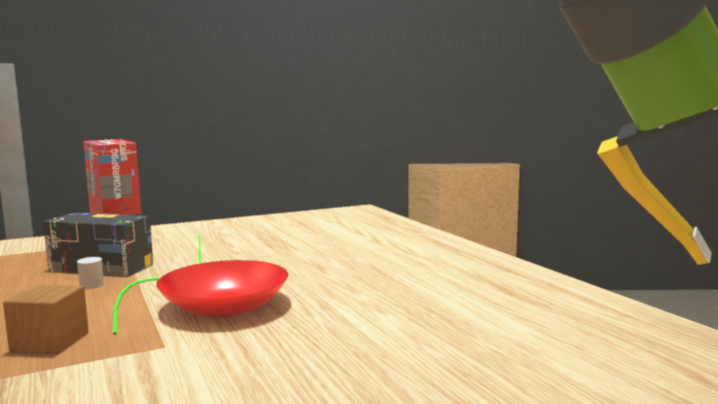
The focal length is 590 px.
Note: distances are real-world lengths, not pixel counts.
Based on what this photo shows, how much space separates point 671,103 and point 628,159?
5.9 centimetres

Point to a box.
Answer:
[112,177]

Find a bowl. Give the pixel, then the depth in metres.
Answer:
(222,285), 0.745 metres

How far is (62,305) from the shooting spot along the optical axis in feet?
1.890

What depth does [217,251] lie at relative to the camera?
94.9cm

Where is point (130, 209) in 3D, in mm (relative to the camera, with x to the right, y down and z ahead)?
(-360, 12, 931)

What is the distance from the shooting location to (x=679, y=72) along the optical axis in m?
0.367

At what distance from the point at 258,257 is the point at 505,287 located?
37.4cm

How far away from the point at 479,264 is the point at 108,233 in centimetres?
52.2

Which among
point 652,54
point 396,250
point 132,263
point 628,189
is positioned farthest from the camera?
point 396,250

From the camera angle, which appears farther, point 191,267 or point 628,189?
point 191,267

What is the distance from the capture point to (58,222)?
82.5cm

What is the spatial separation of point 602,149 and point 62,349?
0.522 meters

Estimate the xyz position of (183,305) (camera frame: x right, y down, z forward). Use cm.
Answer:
(-18.8, 11.0, 63.5)

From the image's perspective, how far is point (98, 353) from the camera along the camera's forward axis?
1.884 ft

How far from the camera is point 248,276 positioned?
2.470ft

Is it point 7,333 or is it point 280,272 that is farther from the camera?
point 280,272

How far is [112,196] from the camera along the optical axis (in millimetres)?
913

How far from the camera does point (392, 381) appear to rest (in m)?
0.512
